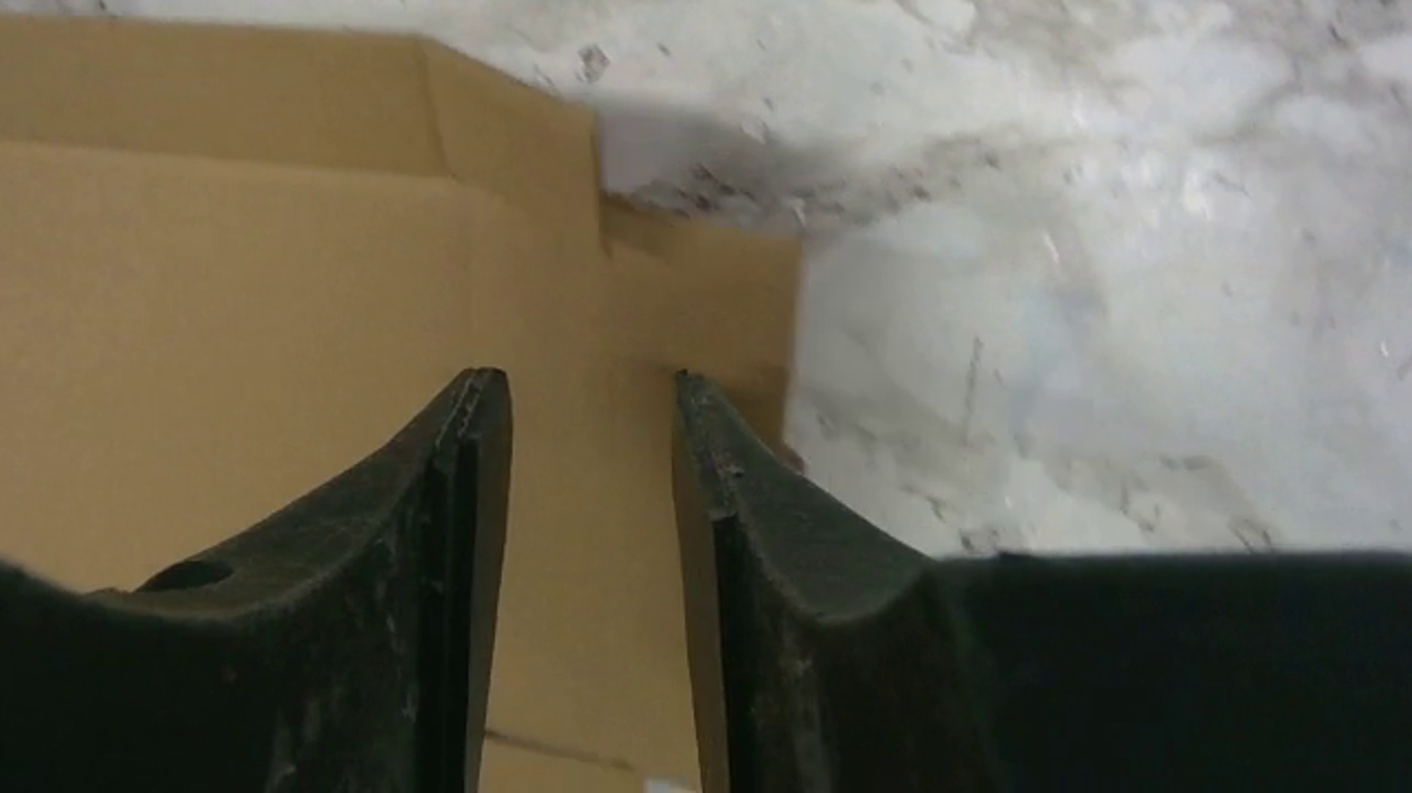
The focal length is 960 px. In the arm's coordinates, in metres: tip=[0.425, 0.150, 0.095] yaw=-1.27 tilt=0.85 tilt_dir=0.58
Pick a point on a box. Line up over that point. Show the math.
Box: at (104, 257)
Where the gripper would land: (695, 331)
Gap right in the picture ≈ -0.151 m
Gap up in the picture ≈ 0.016 m
Picture right, in the arm's axes = (cos(yaw), sin(yaw)) = (cos(-1.27), sin(-1.27)) = (0.296, -0.955)
Picture up, in the arm's axes = (-sin(yaw), cos(yaw)) = (0.955, 0.296)
Move = gap right * picture right + gap up * picture up = -0.151 * (0.296, -0.955) + 0.016 * (0.955, 0.296) = (-0.029, 0.149) m
Target = tip + move = (0.425, 0.150) + (-0.029, 0.149) = (0.396, 0.299) m
Length of the move = sqrt((-0.029)^2 + 0.149^2) = 0.152 m
Lined up before the move (within 0.02 m)? 0.152 >= 0.02, so no
